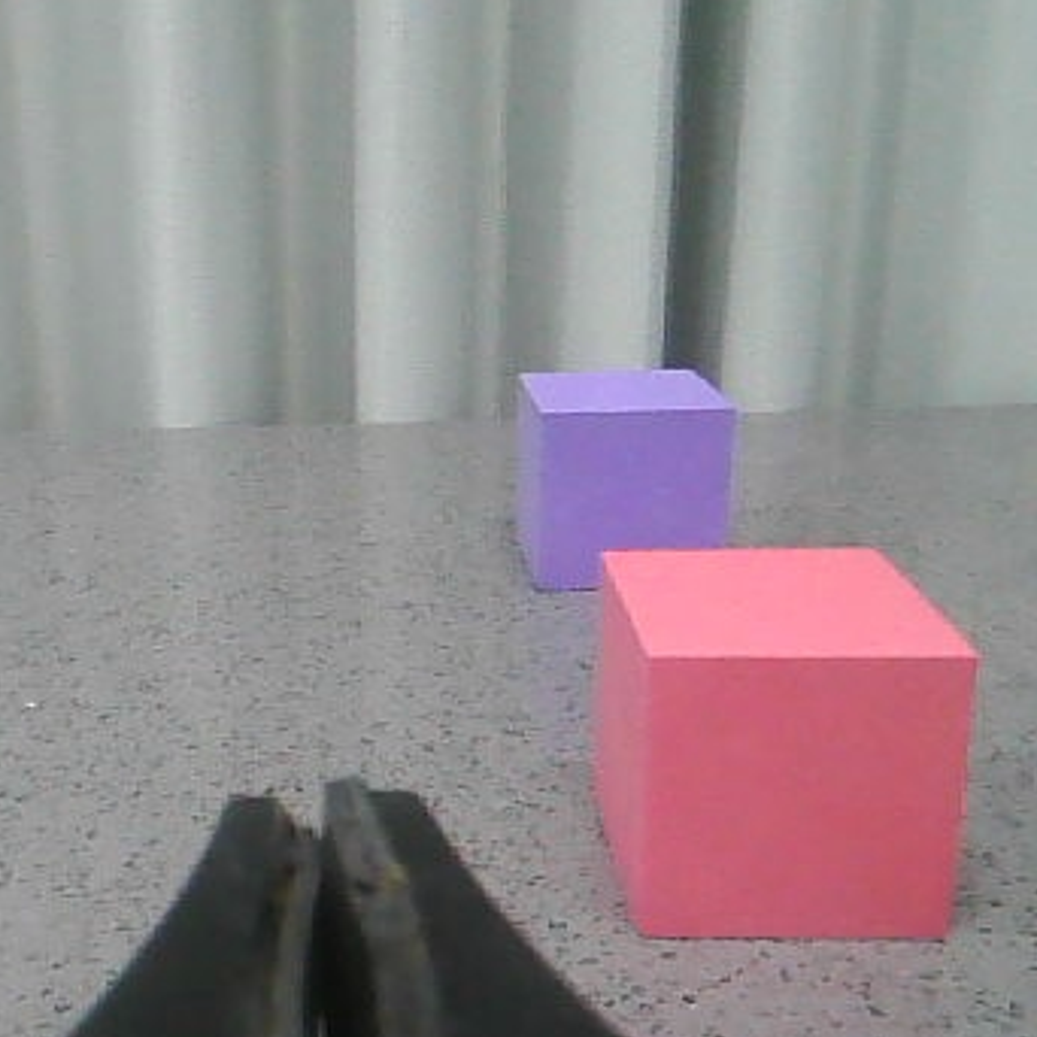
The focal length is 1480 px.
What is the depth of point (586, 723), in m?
0.389
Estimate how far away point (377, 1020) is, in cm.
8.9
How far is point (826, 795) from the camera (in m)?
0.283
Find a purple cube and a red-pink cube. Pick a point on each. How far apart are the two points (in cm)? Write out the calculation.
Purple cube: at (626, 447), depth ≈ 46.8 cm
Red-pink cube: at (780, 689), depth ≈ 27.7 cm
Difference across the image ≈ 6.0 cm
Depth difference = 46.8 - 27.7 = 19.1 cm
Distance = sqrt(difference across the image^2 + depth difference^2) = sqrt(6.0^2 + 19.1^2) = 20.0 cm
